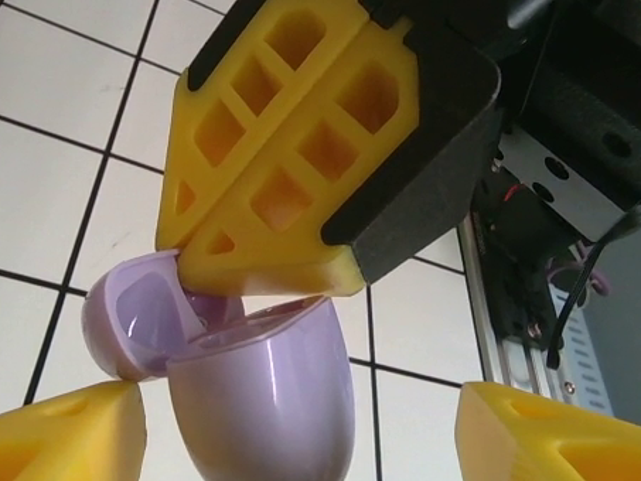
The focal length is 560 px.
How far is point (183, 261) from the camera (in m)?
0.109
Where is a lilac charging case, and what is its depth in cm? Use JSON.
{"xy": [259, 381], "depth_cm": 7.8}
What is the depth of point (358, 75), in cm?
9.8
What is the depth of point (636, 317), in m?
0.562
